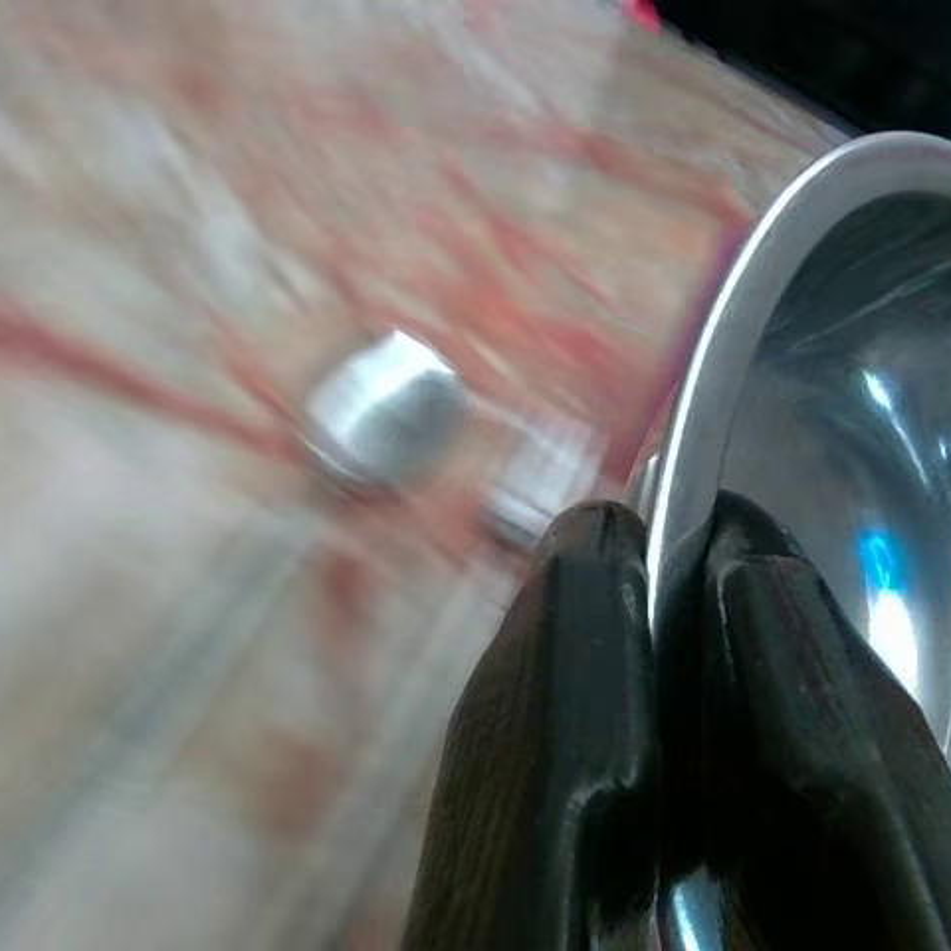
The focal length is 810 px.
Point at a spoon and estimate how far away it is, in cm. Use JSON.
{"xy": [381, 413], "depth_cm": 21.9}
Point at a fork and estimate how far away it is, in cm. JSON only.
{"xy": [531, 486], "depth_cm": 24.8}
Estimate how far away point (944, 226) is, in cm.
13.7
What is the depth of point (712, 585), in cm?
7.5
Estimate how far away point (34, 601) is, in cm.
16.5
